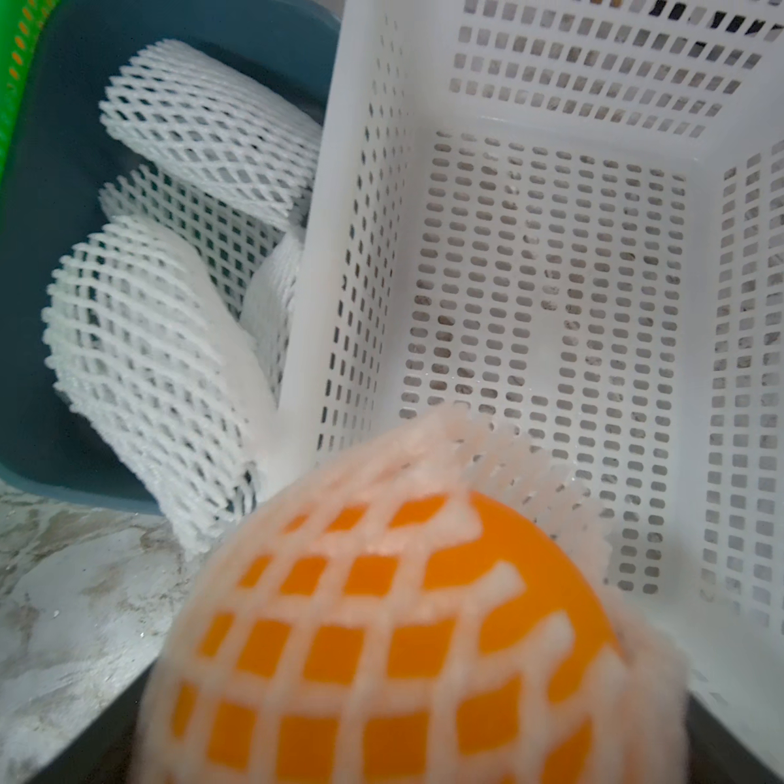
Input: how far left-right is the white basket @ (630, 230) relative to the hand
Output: 0.146 metres to the right
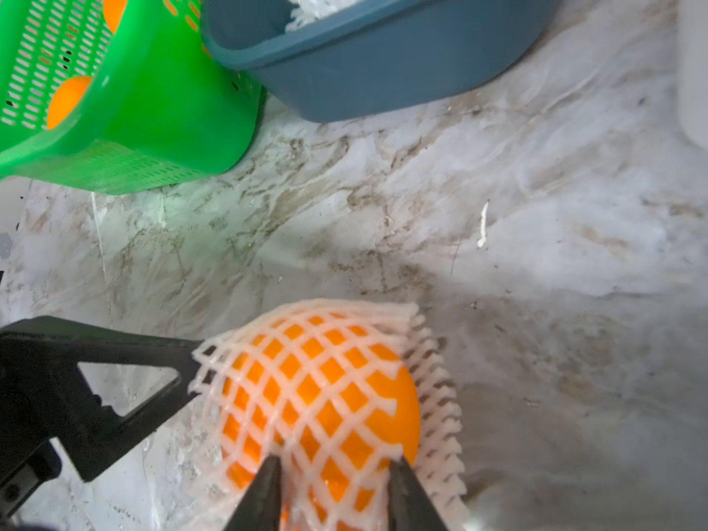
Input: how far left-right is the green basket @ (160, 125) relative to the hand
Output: 0.095 metres to the left
